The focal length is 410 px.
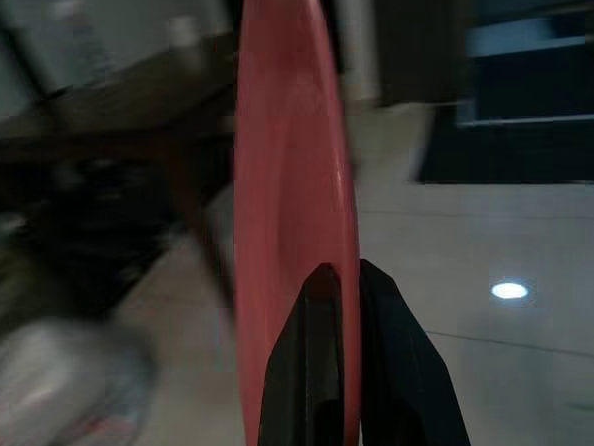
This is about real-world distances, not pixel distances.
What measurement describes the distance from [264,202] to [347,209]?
0.11m

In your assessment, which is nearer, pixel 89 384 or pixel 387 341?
pixel 387 341

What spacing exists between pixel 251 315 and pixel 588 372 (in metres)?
0.95

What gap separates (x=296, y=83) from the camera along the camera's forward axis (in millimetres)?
137

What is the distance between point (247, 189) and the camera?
193mm

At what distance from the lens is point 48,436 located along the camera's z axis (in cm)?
86.3

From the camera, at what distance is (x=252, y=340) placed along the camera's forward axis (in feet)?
0.62

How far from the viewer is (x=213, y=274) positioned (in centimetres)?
90.7

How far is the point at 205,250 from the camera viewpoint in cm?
87.7

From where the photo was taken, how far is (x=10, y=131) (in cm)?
98.0

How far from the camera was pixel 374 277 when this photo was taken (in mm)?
90

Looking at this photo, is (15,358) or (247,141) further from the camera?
(15,358)

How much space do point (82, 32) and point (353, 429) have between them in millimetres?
1334

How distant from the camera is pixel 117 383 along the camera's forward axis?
996 mm

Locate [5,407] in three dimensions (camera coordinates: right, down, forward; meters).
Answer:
(-0.601, 0.380, 0.833)

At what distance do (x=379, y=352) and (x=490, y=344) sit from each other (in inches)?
39.27

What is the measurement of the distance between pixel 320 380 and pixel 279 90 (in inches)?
4.52

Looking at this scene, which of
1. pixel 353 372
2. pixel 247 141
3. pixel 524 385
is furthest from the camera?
pixel 524 385

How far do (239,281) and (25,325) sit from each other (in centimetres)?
97.9

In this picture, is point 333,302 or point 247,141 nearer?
point 333,302

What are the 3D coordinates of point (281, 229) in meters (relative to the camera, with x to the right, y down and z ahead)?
(-0.006, 0.003, 0.168)

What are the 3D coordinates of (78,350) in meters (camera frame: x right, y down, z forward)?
(-0.507, 0.296, 0.935)

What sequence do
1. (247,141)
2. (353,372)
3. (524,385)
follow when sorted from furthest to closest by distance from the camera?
(524,385), (247,141), (353,372)
